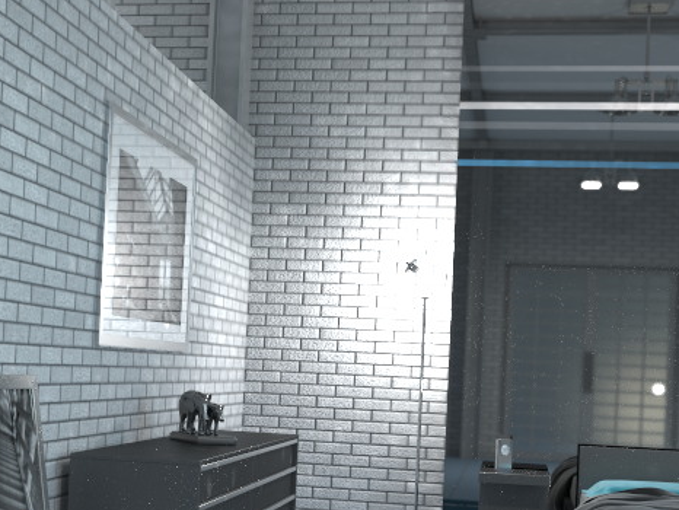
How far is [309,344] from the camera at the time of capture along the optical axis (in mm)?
8205

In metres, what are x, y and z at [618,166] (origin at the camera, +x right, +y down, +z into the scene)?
(1.66, -0.52, 7.90)

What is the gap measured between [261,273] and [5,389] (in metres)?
4.06

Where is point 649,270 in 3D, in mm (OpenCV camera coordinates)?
(1831, 97, 7827)

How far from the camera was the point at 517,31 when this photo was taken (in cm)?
807

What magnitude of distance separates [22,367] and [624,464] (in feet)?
14.0

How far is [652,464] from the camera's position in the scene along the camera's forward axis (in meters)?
7.58

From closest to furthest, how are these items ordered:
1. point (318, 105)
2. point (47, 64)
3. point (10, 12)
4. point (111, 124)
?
1. point (10, 12)
2. point (47, 64)
3. point (111, 124)
4. point (318, 105)

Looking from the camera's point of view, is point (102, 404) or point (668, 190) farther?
point (668, 190)

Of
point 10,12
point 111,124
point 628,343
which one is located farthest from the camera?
point 628,343

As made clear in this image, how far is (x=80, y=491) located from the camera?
4808 mm

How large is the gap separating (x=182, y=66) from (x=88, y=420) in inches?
150

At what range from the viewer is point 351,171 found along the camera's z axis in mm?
8272

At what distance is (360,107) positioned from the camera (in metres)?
8.31

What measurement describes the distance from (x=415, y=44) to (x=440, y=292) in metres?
1.69

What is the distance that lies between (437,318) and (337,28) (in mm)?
1961

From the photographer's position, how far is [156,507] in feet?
15.6

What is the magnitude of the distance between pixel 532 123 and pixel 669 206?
949 mm

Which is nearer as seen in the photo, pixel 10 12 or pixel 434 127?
pixel 10 12

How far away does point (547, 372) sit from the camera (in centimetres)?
785

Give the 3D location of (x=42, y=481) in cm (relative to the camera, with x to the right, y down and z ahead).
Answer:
(-105, 80, 450)

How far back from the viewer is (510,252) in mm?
7941

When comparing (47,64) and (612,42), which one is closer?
(47,64)
